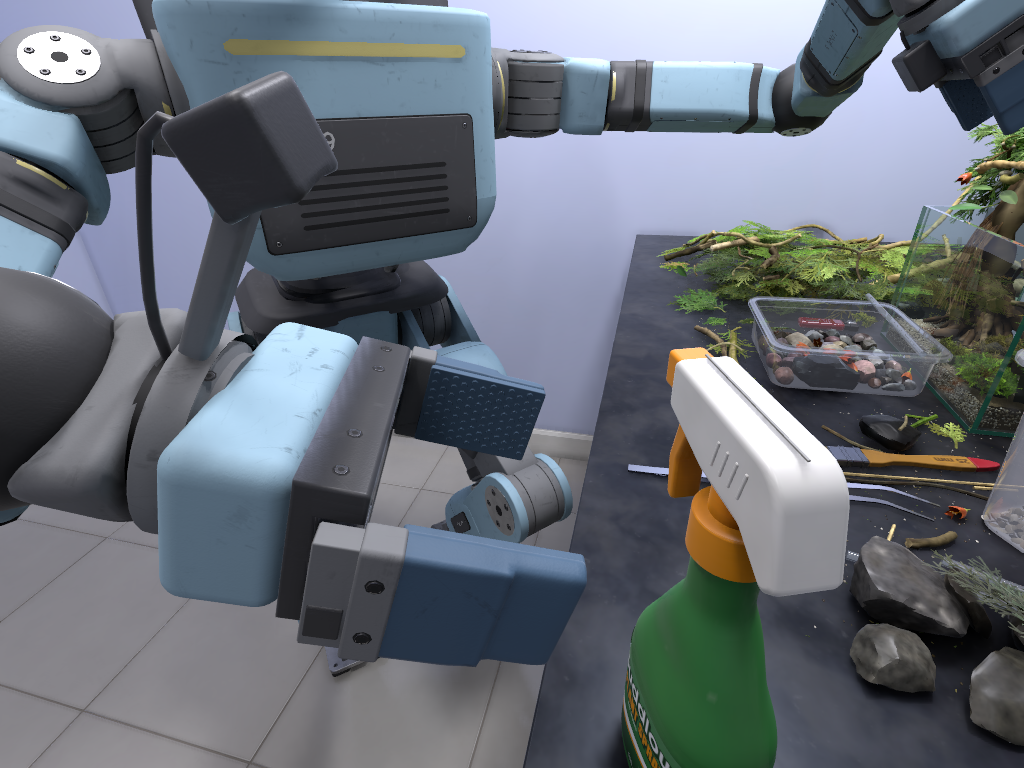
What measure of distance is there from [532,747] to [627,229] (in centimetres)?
130.1

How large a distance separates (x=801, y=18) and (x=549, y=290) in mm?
829

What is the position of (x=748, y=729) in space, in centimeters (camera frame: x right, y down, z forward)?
(9.2, 13.5, 20.3)

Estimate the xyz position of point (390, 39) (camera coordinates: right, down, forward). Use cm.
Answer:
(-14.3, -40.7, 61.5)

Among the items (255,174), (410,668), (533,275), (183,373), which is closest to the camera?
(255,174)

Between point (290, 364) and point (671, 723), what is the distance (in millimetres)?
209

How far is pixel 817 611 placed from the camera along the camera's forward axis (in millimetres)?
362

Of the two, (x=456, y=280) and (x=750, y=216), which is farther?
(x=456, y=280)

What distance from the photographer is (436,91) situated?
0.664 meters

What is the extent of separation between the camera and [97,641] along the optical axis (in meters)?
1.210

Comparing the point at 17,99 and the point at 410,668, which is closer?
the point at 17,99

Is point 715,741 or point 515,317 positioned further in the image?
point 515,317

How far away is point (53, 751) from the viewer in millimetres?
1003

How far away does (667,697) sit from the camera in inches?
8.69

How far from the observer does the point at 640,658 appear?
0.245 metres

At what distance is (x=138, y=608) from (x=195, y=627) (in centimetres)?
18.1

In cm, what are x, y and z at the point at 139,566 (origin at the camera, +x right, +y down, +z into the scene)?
(-100.6, 49.3, 140.7)

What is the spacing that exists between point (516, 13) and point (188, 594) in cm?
143.5

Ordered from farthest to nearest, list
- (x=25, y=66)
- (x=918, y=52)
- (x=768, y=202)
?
1. (x=768, y=202)
2. (x=25, y=66)
3. (x=918, y=52)

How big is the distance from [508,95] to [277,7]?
0.328 m

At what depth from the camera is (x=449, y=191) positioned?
0.723m

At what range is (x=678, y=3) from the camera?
3.763 ft

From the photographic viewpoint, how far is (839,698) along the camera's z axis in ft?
1.015
